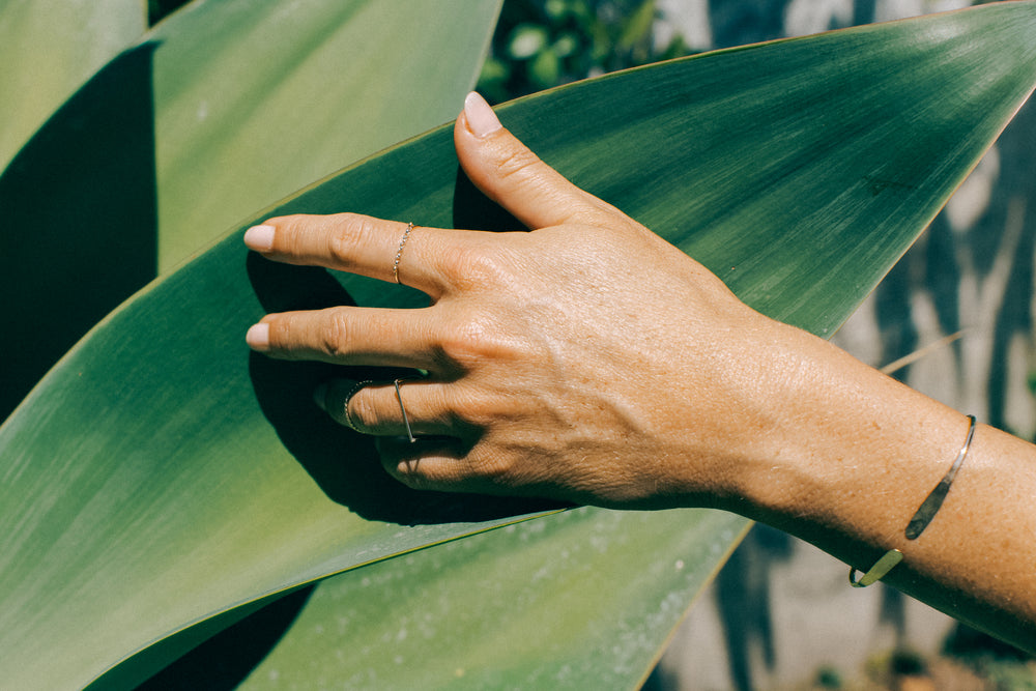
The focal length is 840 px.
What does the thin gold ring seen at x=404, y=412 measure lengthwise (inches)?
Approximately 0.7 in.
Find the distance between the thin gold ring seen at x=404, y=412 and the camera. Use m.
I'd estimate 0.248 m.
